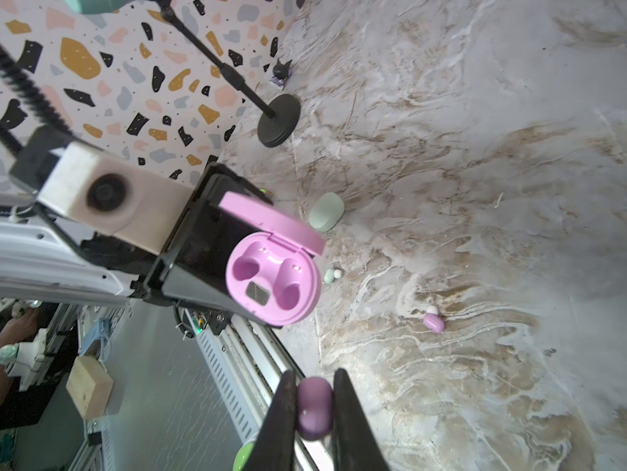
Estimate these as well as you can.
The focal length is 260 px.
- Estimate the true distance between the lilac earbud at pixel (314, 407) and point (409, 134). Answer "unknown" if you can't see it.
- 38.0 cm
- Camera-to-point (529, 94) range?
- 30.3 cm
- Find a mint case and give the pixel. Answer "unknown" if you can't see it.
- (327, 212)
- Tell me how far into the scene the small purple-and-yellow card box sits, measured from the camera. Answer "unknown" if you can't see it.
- unknown
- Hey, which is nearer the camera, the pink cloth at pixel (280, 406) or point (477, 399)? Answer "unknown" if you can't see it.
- unknown
